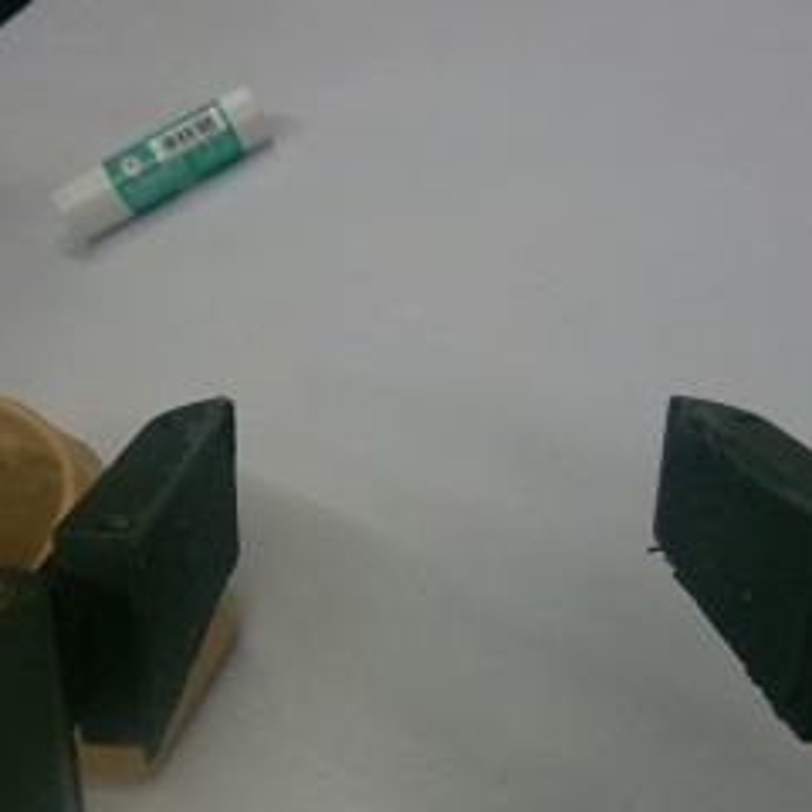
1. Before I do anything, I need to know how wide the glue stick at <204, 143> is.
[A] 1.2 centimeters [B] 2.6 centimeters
[B] 2.6 centimeters
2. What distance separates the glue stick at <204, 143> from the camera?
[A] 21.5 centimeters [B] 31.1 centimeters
[B] 31.1 centimeters
